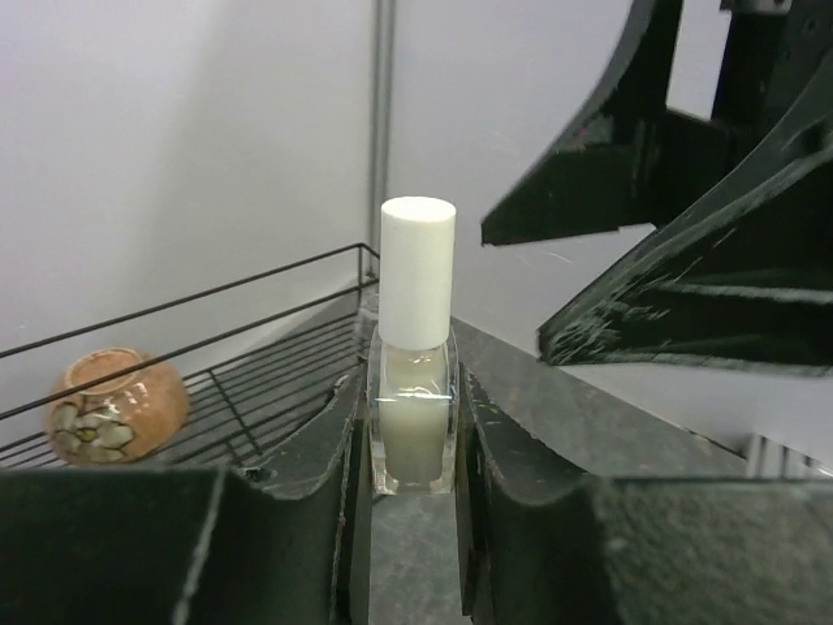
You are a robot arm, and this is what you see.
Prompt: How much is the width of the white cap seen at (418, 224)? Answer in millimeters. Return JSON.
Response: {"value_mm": 15}

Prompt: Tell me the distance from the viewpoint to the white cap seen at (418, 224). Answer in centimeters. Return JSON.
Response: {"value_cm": 9.9}

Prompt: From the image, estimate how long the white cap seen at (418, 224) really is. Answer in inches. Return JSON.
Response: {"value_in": 1.3}

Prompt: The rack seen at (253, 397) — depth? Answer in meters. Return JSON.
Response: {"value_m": 0.744}

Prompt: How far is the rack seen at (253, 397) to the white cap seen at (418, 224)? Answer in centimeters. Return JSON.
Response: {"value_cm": 70.5}

